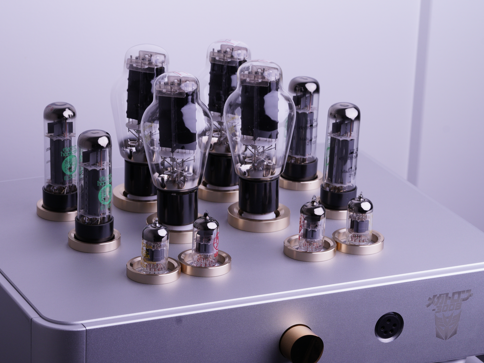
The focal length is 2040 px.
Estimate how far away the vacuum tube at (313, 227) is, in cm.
175.2
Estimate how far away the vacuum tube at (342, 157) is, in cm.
179.1
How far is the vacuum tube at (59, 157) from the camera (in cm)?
180.6
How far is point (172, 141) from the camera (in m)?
1.732
